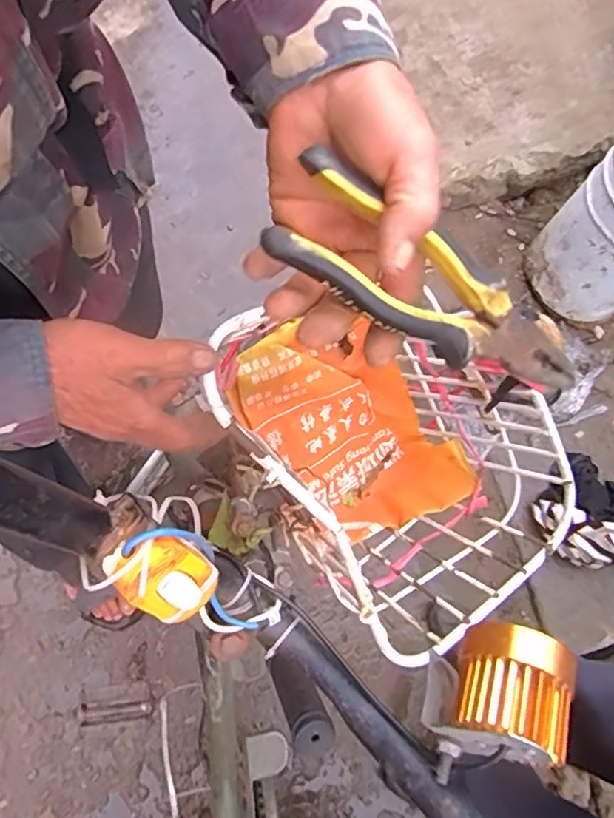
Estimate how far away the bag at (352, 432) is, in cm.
64.0
